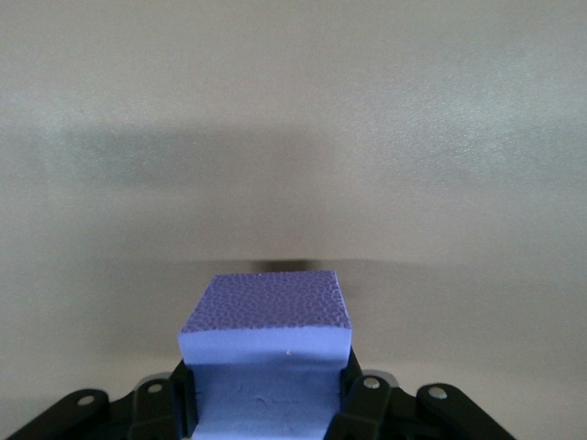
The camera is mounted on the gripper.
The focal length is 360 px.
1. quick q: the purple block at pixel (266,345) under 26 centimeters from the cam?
Yes.
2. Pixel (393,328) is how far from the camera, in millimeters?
I'd estimate 206 millimeters.
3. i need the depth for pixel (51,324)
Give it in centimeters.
Around 21.7 centimeters.
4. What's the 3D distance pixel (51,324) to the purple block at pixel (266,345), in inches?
That's roughly 6.8 inches.
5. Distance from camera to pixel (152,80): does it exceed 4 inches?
Yes.
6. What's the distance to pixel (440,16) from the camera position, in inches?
6.7 inches, roughly.
